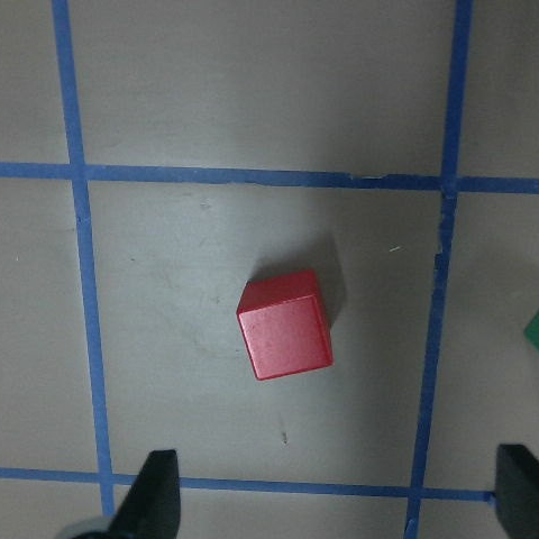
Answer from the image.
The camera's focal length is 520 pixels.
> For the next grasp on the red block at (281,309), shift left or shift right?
Left.
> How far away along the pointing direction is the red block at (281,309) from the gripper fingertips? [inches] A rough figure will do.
6 inches.
